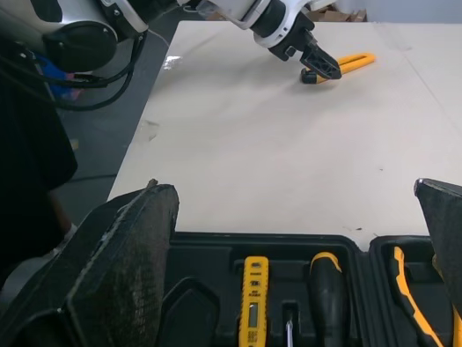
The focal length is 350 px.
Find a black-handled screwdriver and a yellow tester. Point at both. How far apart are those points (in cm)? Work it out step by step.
Black-handled screwdriver: at (324, 297), depth ~ 23.5 cm
Yellow tester: at (255, 297), depth ~ 22.3 cm
Difference across the image ~ 4.6 cm
Depth difference = 23.5 - 22.3 = 1.2 cm
Straight-line distance = sqrt(difference across the image**2 + depth difference**2) = sqrt(4.6**2 + 1.2**2) = 4.8 cm
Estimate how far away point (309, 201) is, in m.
0.328
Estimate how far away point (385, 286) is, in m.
0.240
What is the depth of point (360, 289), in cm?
23.9
